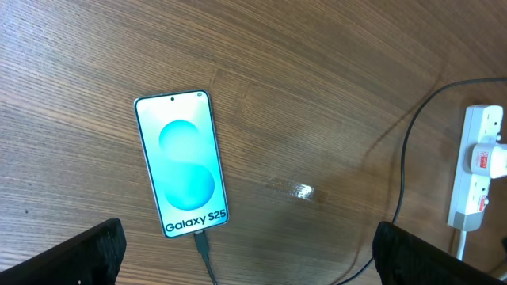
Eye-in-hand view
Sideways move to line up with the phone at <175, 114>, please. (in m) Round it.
Best guess: 0.07 m left.
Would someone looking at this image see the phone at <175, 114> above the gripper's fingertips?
Yes.
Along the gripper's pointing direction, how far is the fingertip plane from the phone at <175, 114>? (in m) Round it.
Something like 0.16 m.
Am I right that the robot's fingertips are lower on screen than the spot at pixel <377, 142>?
Yes.
